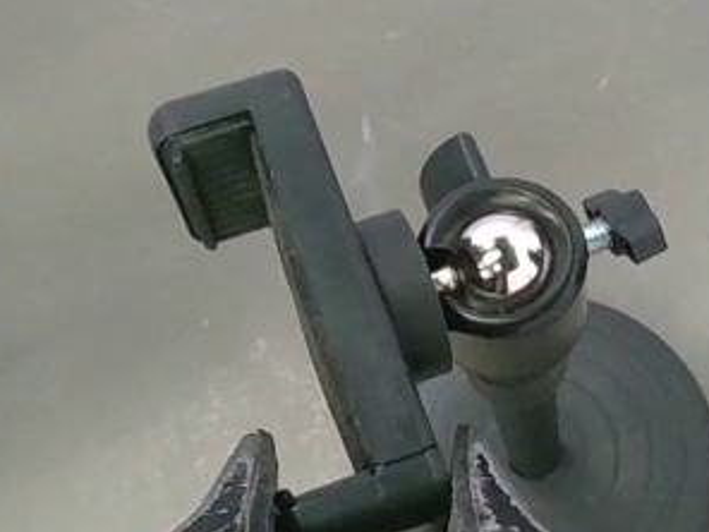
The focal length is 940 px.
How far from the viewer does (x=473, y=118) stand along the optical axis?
358 millimetres

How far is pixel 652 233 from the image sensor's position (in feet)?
0.48

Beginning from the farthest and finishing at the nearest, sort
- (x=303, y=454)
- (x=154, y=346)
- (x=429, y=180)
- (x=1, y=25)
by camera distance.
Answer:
(x=1, y=25) > (x=154, y=346) > (x=303, y=454) > (x=429, y=180)

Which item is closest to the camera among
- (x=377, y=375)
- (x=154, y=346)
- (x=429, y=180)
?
(x=377, y=375)

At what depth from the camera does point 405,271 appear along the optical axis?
0.441ft

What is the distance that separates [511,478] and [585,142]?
0.13m

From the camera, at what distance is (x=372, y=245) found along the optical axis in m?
0.14

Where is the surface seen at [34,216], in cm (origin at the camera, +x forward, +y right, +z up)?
(38.8, -12.9, 1.9)

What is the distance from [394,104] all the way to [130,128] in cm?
11.0

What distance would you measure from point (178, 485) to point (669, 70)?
9.16 inches

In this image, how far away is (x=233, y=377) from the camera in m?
0.34

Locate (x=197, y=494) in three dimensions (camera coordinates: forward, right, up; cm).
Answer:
(32.4, -5.4, -8.0)

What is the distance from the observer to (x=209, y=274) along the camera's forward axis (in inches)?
14.08

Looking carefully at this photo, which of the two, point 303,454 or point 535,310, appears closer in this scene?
point 535,310

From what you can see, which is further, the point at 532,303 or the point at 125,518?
the point at 125,518

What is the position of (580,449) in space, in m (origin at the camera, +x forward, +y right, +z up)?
(0.282, 0.069, -0.056)

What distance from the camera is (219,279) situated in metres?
0.36

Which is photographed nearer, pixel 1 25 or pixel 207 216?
pixel 207 216

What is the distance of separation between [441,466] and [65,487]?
9.86 inches

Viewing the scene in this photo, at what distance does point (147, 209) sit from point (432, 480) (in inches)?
10.91

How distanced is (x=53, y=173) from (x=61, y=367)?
0.09m

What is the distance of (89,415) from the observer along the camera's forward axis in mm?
346

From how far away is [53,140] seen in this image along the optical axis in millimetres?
401
